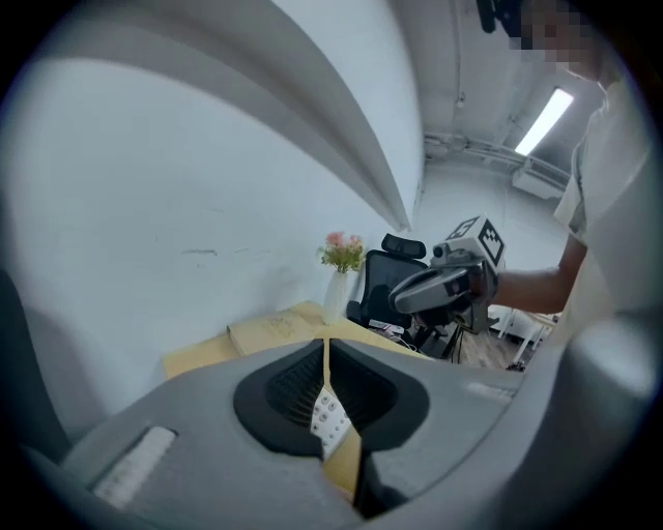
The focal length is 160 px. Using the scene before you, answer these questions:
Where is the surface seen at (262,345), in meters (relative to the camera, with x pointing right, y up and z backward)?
(-0.177, -0.214, -0.360)

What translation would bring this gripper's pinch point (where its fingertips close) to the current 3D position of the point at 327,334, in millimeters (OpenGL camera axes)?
(-19, -205, -423)

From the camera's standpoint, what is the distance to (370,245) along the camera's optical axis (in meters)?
1.310

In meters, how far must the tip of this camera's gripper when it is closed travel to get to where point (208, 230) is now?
0.382

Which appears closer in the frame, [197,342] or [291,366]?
[291,366]

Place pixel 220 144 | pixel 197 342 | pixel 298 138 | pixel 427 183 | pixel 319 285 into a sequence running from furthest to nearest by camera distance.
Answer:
pixel 427 183 → pixel 319 285 → pixel 298 138 → pixel 197 342 → pixel 220 144

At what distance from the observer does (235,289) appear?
412 millimetres

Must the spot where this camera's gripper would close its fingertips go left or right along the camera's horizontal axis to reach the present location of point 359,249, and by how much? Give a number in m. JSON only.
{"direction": "right", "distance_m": 0.085}

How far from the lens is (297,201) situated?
521mm

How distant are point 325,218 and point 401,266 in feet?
2.731

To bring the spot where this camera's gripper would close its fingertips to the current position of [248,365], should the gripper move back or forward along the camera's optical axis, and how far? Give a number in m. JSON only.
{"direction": "back", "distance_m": 0.048}

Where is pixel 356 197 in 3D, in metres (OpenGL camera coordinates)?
(0.155, 0.394, -0.883)

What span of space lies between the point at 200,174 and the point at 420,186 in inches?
128.88

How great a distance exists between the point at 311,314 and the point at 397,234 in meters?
1.976

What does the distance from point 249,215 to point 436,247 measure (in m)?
0.439

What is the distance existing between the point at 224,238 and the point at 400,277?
121.0cm

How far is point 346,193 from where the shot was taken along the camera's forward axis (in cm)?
77.1

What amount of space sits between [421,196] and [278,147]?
3.300 meters

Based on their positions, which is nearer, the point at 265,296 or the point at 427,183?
the point at 265,296

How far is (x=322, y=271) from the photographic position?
2.562 ft

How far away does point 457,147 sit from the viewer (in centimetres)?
190.7

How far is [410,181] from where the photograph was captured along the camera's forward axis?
142.7 centimetres

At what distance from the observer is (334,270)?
0.878 meters

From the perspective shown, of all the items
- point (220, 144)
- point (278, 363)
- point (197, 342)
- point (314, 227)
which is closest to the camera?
point (278, 363)

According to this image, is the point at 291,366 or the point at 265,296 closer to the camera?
the point at 291,366

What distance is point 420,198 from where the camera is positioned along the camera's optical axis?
110.13 inches

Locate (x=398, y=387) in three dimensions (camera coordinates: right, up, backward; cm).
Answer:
(2.7, -5.0, -5.0)
